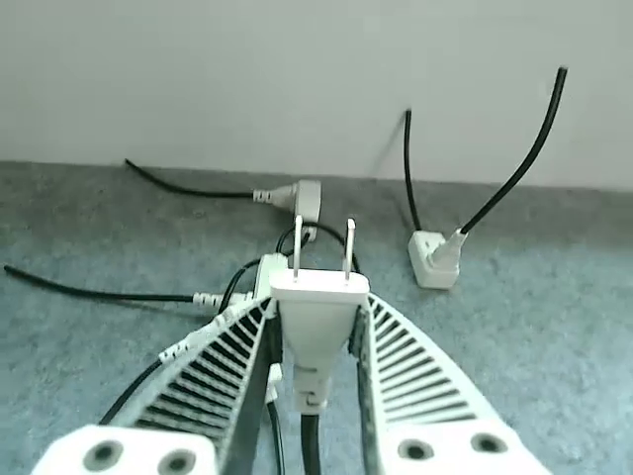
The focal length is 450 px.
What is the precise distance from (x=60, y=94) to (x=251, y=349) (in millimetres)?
350

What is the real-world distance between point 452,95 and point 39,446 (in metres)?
0.41

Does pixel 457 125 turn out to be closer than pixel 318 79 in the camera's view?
No

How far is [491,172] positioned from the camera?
50.0 cm

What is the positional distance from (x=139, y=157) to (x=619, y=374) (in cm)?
43.1

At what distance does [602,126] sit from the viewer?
0.48 meters

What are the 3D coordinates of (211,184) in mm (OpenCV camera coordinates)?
(-98, -51, 417)

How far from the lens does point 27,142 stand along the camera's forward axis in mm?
382

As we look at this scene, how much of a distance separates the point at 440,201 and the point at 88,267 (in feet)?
1.09

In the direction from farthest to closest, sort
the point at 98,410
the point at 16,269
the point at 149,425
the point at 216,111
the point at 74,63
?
the point at 216,111 > the point at 74,63 > the point at 16,269 > the point at 98,410 > the point at 149,425

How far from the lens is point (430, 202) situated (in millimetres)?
461

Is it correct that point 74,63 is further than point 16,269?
Yes

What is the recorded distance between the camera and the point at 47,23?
0.33 metres

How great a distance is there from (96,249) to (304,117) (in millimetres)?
210

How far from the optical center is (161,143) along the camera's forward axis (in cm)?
40.5

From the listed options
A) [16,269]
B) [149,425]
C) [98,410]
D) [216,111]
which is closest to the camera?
[149,425]

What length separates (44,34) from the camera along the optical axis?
0.33 metres

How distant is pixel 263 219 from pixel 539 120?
1.002ft

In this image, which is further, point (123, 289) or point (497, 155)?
point (497, 155)

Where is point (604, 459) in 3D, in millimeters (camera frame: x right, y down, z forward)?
(179, 137, 275)

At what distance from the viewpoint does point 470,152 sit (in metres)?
0.48

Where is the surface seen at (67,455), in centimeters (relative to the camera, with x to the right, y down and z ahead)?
(-3.9, 3.4, 6.9)

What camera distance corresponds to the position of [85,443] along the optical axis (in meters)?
0.07
